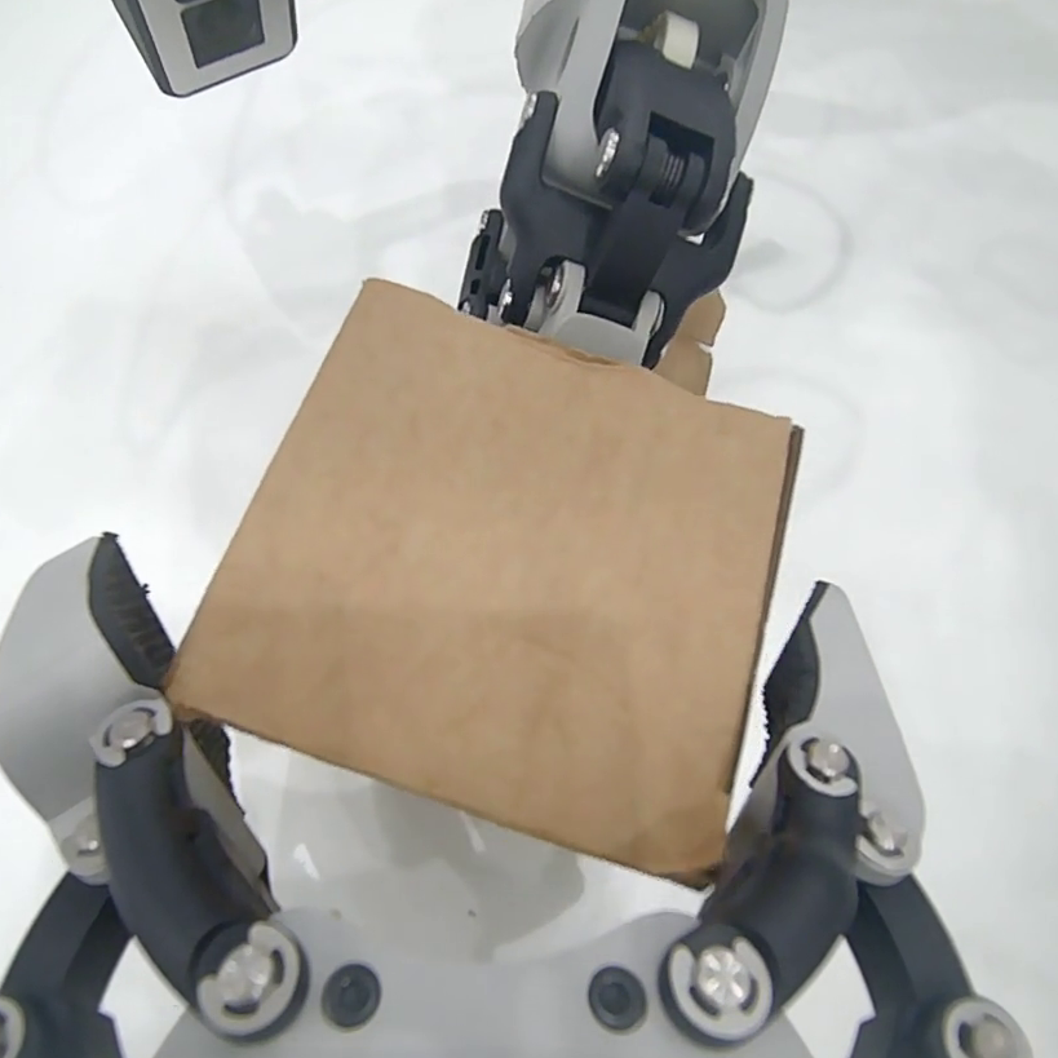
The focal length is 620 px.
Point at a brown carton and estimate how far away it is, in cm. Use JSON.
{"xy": [491, 585], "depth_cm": 9.0}
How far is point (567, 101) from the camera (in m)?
0.099
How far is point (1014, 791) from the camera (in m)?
0.170
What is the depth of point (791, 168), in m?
0.247
